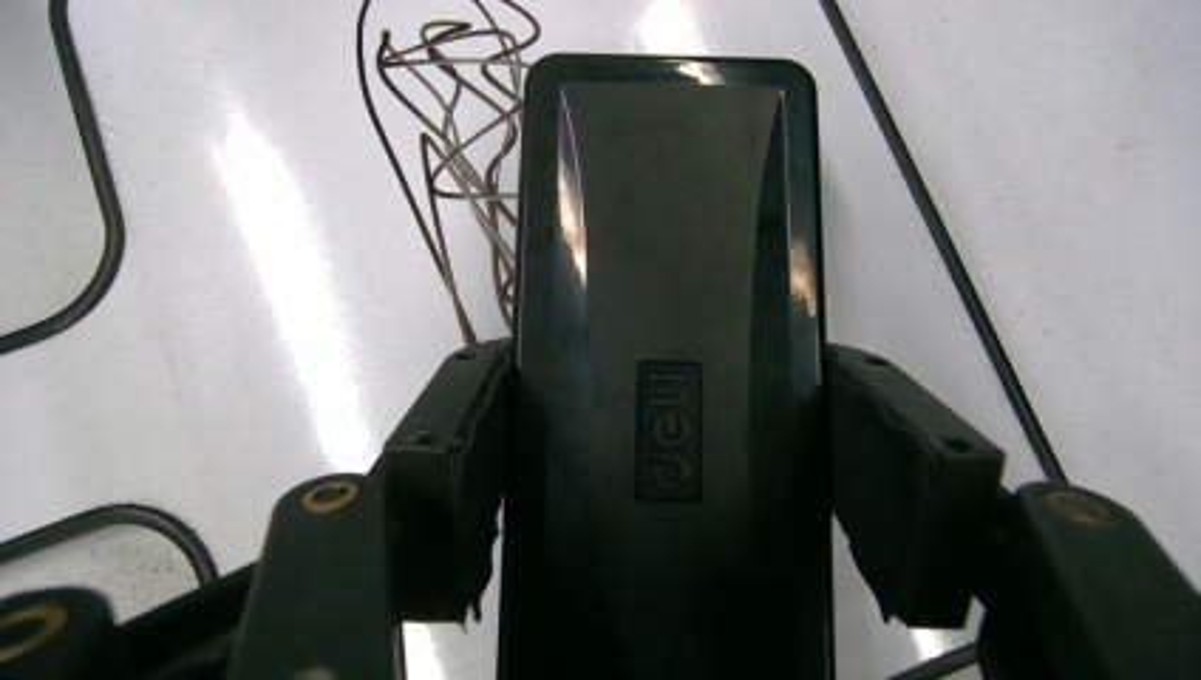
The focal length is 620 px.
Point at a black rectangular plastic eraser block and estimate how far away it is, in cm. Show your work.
Position in the image: (669, 471)
Edges: (516, 368), (820, 368)
Size in the image = 820 − 516 = 304 px
True size ≈ 4.0 cm
Depth = focal length × true size / size in the image = 620 × 4.0 / 304 = 8.2 cm
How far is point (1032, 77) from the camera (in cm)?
14.1
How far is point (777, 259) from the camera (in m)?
0.083
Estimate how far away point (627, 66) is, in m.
0.088
